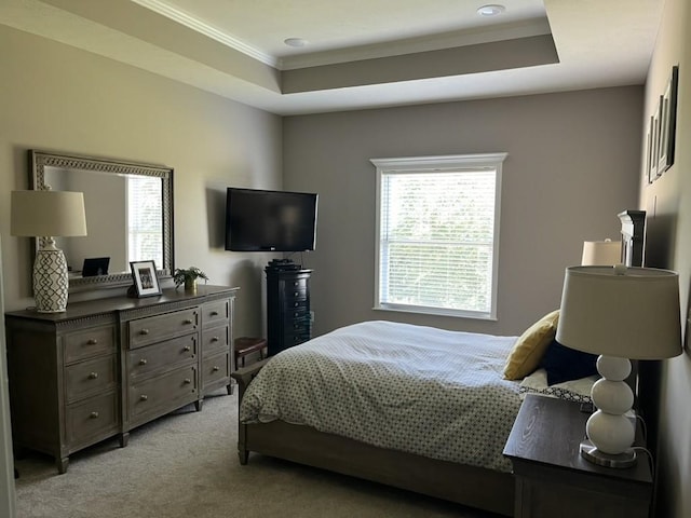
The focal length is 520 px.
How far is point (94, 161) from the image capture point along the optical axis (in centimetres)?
370

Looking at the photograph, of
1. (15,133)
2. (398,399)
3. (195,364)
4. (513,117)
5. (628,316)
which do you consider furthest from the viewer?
(513,117)

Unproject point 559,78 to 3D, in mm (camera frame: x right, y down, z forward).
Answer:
(1721, -1452, 4172)

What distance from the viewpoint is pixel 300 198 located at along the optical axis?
211 inches

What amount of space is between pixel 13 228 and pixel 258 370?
1.67 m

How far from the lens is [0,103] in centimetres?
316

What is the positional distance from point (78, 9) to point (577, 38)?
2994 mm

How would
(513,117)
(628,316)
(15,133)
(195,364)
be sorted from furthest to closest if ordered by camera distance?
1. (513,117)
2. (195,364)
3. (15,133)
4. (628,316)

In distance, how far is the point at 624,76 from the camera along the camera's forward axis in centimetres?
409

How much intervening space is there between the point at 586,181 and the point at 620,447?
11.0 feet

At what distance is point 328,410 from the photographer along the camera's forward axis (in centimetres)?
292

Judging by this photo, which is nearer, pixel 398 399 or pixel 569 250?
pixel 398 399

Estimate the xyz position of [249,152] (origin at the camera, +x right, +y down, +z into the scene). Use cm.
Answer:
(-99, -110, 537)

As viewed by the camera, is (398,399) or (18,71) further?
(18,71)

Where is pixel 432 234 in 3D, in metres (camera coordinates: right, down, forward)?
(0.88, -0.25, 5.28)

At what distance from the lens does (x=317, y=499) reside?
286 cm

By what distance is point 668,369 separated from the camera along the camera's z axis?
1.94 meters

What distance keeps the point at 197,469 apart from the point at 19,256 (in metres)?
1.76

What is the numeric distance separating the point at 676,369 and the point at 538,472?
23.1 inches

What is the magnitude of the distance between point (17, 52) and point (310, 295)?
3473mm

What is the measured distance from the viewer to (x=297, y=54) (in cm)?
454

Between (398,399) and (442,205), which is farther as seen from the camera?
(442,205)

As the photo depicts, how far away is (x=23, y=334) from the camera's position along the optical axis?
123 inches
